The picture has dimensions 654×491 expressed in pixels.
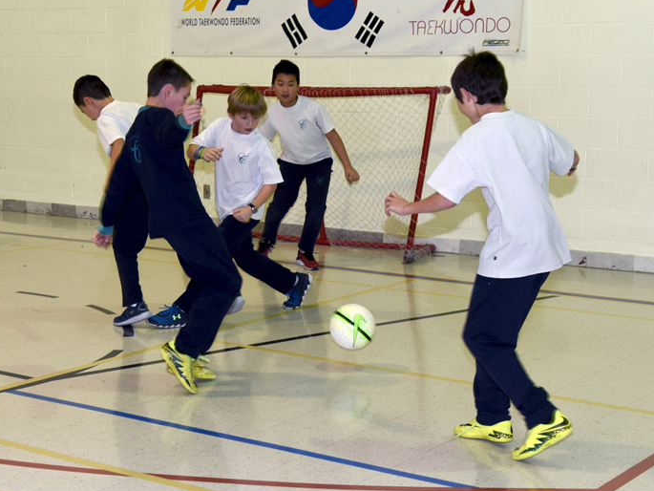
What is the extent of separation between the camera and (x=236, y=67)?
1014 centimetres

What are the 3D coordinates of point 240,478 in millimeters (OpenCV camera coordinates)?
(-352, 940, 3534)

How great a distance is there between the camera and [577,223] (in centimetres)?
848

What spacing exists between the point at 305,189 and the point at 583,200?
3.19m

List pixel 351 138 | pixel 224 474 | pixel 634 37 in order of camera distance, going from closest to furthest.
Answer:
pixel 224 474 < pixel 634 37 < pixel 351 138

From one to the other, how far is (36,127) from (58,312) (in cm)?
599

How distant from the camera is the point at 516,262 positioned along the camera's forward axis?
369cm

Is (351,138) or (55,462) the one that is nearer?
(55,462)

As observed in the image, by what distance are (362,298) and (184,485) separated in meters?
3.64

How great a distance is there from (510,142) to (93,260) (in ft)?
18.6

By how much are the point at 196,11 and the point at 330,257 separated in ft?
11.7

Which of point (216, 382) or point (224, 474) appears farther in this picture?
point (216, 382)

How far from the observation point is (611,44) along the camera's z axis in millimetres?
8085

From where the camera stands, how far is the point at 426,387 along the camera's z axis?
479 centimetres

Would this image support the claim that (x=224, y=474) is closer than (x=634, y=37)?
Yes

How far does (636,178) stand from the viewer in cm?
815

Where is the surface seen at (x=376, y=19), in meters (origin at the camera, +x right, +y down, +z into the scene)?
(0.52, -2.39, 9.18)

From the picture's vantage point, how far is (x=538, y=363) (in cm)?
523

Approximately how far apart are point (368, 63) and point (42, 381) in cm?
565

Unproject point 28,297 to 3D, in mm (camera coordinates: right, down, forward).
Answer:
(-2353, 410, 6830)

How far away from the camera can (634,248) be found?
8.24 meters

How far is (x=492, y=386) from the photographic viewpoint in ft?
13.0

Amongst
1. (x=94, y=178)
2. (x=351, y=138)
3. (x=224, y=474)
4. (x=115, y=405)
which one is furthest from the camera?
(x=94, y=178)
